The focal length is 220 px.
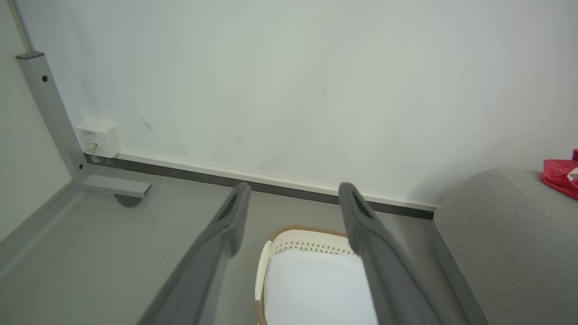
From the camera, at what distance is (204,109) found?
609 mm

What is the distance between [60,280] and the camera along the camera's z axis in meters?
0.447

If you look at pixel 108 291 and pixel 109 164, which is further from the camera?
pixel 109 164

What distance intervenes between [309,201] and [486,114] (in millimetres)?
582

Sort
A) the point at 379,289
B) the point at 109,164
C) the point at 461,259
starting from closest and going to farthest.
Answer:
the point at 379,289, the point at 461,259, the point at 109,164

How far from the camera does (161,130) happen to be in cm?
65.2

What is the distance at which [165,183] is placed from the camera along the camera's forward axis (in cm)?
72.7

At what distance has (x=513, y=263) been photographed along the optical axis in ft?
1.396

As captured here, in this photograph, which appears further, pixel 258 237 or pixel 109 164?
pixel 109 164

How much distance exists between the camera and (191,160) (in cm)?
71.6

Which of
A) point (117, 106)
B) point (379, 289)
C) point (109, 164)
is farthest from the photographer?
point (109, 164)

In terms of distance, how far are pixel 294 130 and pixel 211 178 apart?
13.03 inches

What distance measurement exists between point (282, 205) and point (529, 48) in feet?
2.535

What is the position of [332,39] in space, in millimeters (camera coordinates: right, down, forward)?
(99, -304, 499)

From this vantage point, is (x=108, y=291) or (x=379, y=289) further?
(x=108, y=291)

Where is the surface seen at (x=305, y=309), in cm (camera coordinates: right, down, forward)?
(3.1, 27.8, 43.8)

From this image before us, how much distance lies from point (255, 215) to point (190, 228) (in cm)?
18.9

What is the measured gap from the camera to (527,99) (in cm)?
56.0

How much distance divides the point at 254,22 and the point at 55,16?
472 mm

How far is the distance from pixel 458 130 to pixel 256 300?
0.690 metres

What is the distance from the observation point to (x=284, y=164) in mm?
717

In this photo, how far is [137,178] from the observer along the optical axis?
71.2 centimetres

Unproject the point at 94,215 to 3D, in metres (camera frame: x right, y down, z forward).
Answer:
(-0.533, 0.120, 0.583)
